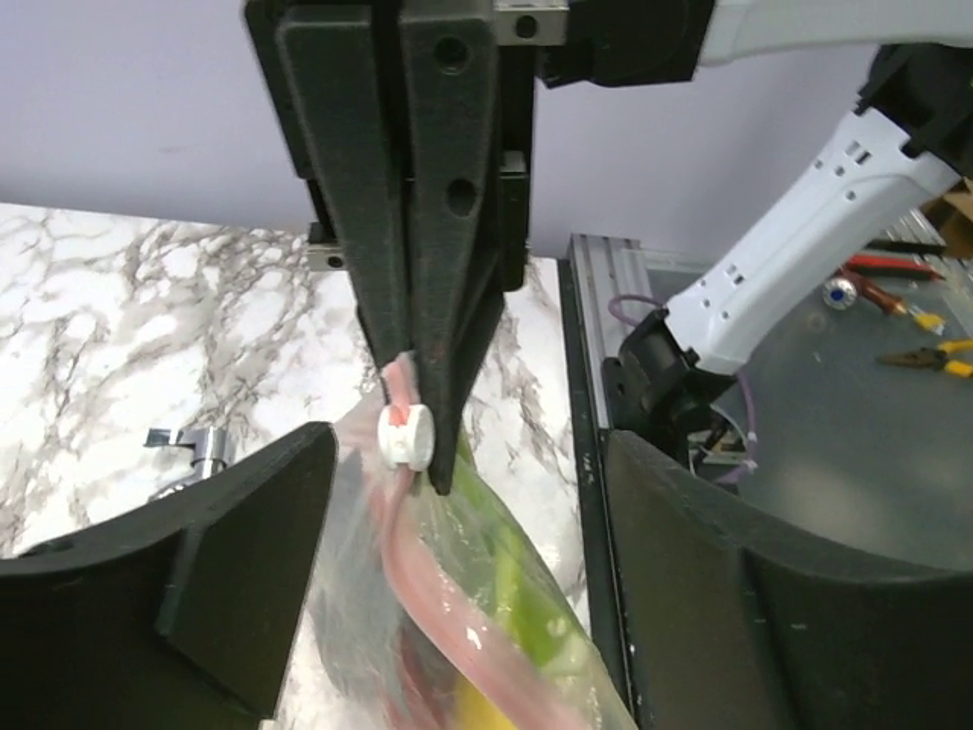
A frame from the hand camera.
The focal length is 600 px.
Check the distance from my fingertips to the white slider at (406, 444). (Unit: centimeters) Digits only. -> 1.6
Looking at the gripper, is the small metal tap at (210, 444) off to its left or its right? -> left
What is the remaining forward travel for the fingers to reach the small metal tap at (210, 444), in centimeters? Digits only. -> 19.1
